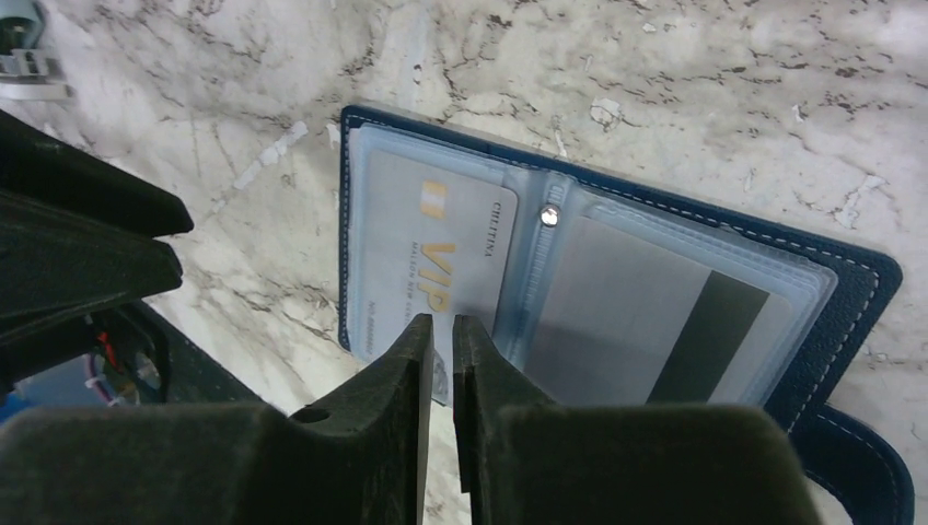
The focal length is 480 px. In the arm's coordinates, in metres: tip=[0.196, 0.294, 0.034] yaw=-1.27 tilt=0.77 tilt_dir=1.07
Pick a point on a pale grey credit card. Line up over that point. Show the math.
Pale grey credit card: pixel (439, 216)
Spot straight below the gripper: (465, 311)
Error right in the picture ≈ -0.008 m
Error up in the picture ≈ 0.032 m
Picture right, in the arm's axes = (cos(yaw), sin(yaw)) = (cos(-1.27), sin(-1.27)) = (0.296, -0.955)
Picture up, in the arm's axes = (-sin(yaw), cos(yaw)) = (0.955, 0.296)
Move = error right × picture right + error up × picture up = -0.008 × (0.296, -0.955) + 0.032 × (0.955, 0.296) = (0.028, 0.017) m
New position = tip + move = (0.196, 0.294) + (0.028, 0.017) = (0.224, 0.311) m
Distance to move = √(0.028² + 0.017²) = 0.033 m
Lined up to begin with (within 0.02 m)? 0.033 ≥ 0.02, so no
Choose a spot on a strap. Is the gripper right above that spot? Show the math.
Strap: pixel (851, 462)
Spot straight below the gripper: (465, 311)
Error right in the picture ≈ 0.109 m
Error up in the picture ≈ -0.018 m
Picture right, in the arm's axes = (cos(yaw), sin(yaw)) = (cos(-1.27), sin(-1.27)) = (0.296, -0.955)
Picture up, in the arm's axes = (-sin(yaw), cos(yaw)) = (0.955, 0.296)
Move = error right × picture right + error up × picture up = 0.109 × (0.296, -0.955) + (-0.018) × (0.955, 0.296) = (0.015, -0.109) m
New position = tip + move = (0.196, 0.294) + (0.015, -0.109) = (0.211, 0.185) m
Distance to move = √(0.015² + (-0.109)²) = 0.110 m
Lined up (within 0.02 m)? 0.110 ≥ 0.02, so no
